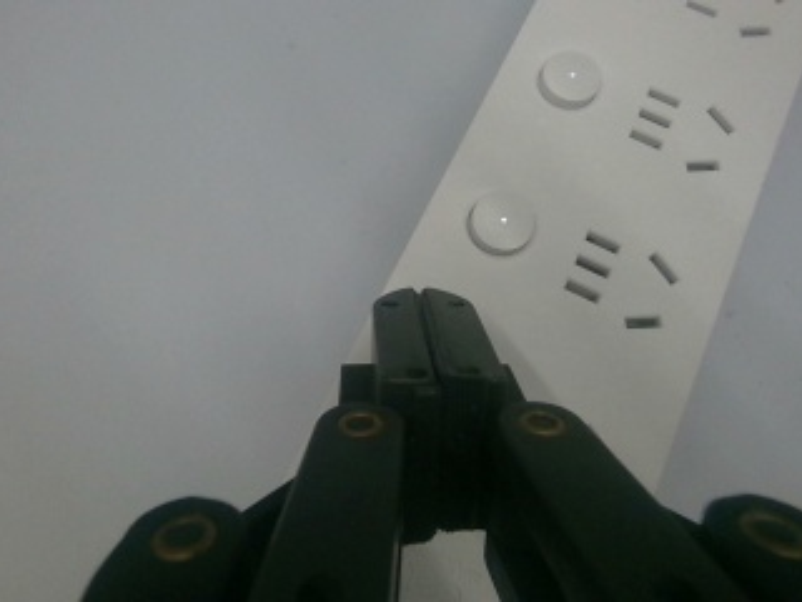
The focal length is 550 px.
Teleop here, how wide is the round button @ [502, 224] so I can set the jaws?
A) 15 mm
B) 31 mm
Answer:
A)
